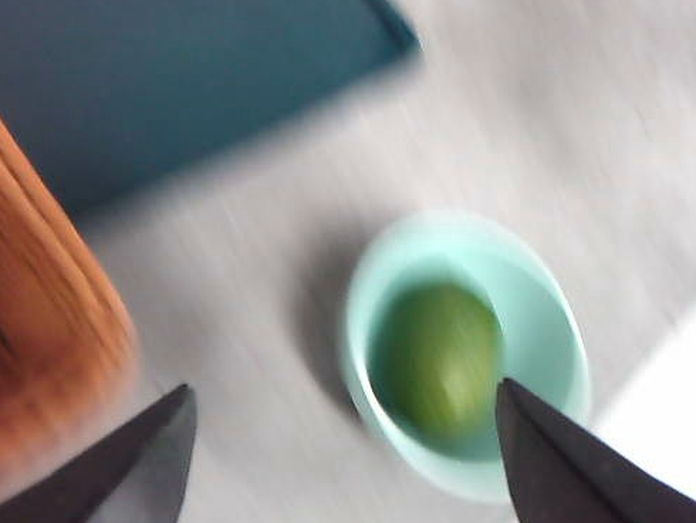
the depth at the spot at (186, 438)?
0.116 m.
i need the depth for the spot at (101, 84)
0.328 m.
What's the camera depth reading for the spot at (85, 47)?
0.332 m.
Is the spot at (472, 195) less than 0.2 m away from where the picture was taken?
No.
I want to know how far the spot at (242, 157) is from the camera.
0.347 m.
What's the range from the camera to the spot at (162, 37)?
0.352 m.
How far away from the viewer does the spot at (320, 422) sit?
0.313 m.
